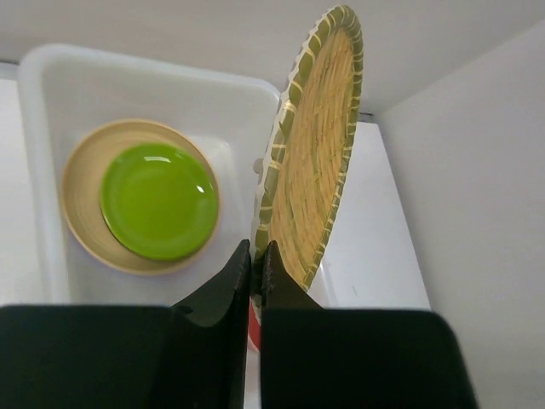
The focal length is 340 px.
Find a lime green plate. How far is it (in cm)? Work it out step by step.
Location: (157, 193)
Endpoints: (116, 159), (202, 245)
Apparent size = √((202 - 116)² + (245 - 159)²) = 122 px
Physical size ≈ 15.1 cm
Depth = focal length × physical size / apparent size = 340 × 15.1 / 122 = 42.1 cm
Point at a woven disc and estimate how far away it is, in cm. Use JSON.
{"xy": [309, 149], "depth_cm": 20.3}
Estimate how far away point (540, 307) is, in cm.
61.8
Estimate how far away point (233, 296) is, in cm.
8.6
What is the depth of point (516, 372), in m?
0.658
